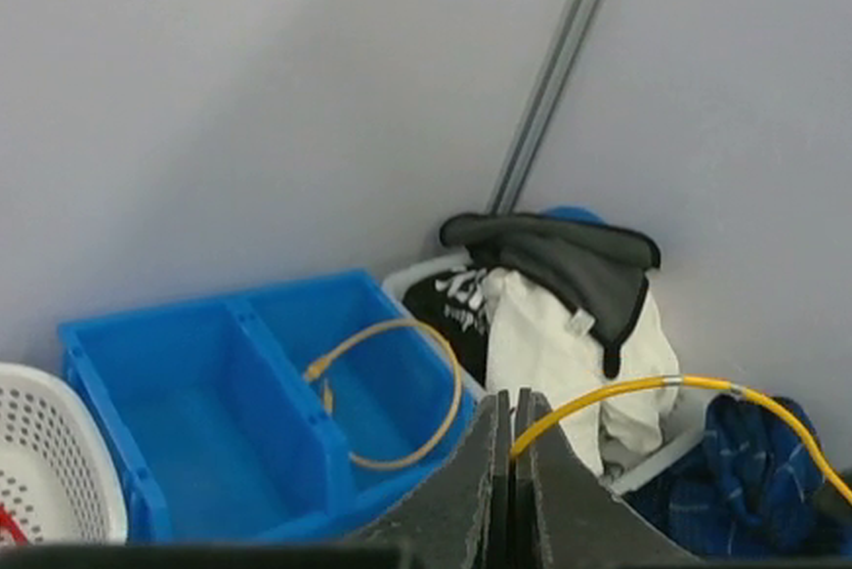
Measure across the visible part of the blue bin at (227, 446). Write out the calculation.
Real span ~ 30.5 cm
Opposite edges: (110, 446), (450, 383)
Span in pixels = sqrt((450 - 110)**2 + (446 - 383)**2) = 346 px
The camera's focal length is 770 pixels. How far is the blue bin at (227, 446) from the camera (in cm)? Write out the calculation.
Distance = focal length * real span / span in pixels = 770 * 30.5 / 346 = 67.9 cm
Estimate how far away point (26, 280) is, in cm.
61.9
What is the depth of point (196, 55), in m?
0.598
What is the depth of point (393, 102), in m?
0.775
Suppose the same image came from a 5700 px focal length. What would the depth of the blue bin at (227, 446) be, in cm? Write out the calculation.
Distance = focal length * real span / span in pixels = 5700 * 30.5 / 346 = 502.5 cm
